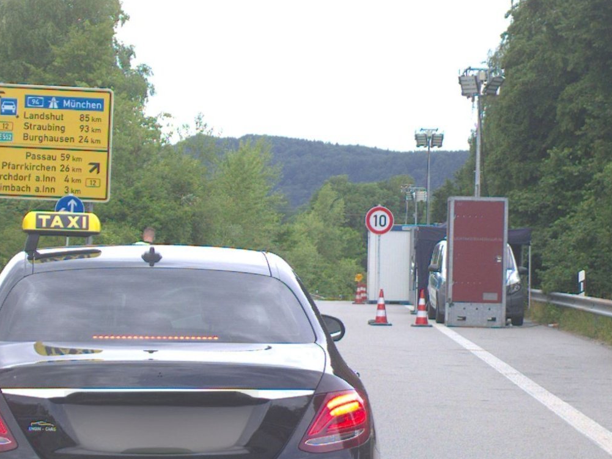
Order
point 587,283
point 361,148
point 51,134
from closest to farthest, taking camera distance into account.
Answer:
point 361,148 < point 587,283 < point 51,134

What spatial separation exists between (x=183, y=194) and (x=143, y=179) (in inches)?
101

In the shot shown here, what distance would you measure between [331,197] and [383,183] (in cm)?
112

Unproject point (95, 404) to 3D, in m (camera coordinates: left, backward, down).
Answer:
(0.77, -7.68, 0.64)

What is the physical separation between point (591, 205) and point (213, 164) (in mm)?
12681

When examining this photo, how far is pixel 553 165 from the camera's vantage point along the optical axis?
62.4 metres

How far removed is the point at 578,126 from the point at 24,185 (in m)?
17.5

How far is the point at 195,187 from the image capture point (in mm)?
65846

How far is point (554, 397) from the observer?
2147 centimetres

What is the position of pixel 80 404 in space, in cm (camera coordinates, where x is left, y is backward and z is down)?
(83, -773, 65)

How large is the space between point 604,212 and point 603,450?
42387 mm

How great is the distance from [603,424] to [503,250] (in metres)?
25.5

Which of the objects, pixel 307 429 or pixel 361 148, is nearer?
pixel 307 429

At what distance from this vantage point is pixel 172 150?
6651 centimetres

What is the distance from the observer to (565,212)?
2382 inches

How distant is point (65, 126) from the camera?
177ft

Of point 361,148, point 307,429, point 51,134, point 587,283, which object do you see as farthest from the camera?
point 51,134

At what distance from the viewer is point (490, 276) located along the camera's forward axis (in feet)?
143

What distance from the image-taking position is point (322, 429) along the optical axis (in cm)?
769

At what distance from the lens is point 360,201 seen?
145 ft

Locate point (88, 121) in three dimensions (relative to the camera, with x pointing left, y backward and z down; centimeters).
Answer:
(559, -5400, -276)

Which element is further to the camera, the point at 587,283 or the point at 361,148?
the point at 587,283
